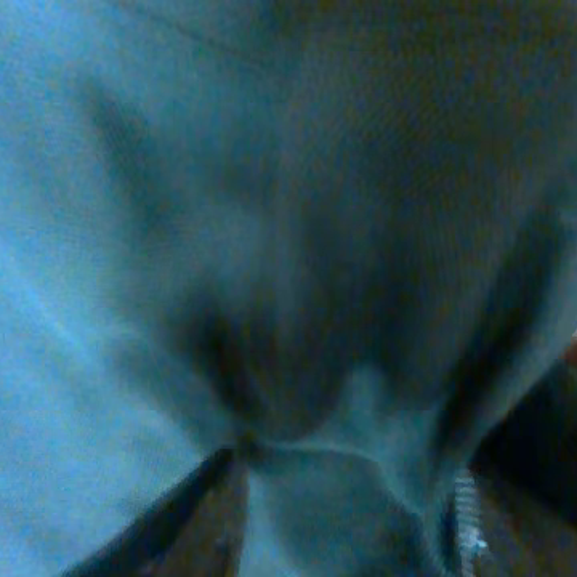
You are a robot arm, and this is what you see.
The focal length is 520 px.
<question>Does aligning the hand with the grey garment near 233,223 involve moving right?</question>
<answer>no</answer>
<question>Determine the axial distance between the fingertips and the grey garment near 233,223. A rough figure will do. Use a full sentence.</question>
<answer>Along where the gripper points, the separation between its tips and the grey garment near 233,223 is 0.02 m.</answer>
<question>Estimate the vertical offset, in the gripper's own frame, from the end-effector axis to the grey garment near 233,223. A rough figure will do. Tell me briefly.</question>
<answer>It's 0.04 m up.</answer>
